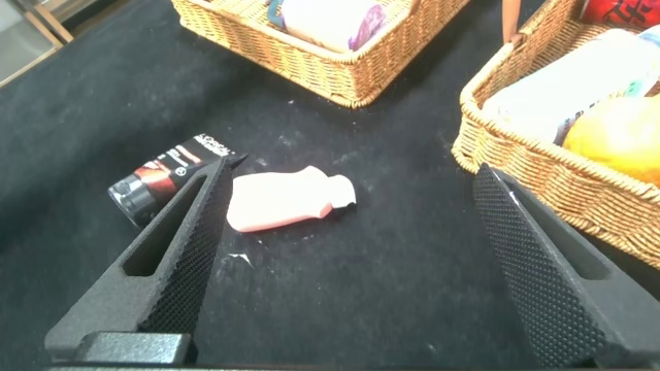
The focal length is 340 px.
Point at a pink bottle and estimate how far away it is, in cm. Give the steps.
Position in the image: (278, 199)
Edge pixels: (284, 173), (293, 222)
Apparent size = sqrt((293 - 284)^2 + (222 - 173)^2) = 50 px
Physical size ≈ 4.7 cm
Depth = focal length * physical size / apparent size = 340 * 4.7 / 50 = 32.0 cm
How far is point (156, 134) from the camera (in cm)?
42.1
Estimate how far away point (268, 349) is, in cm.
26.0
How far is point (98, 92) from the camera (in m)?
0.499
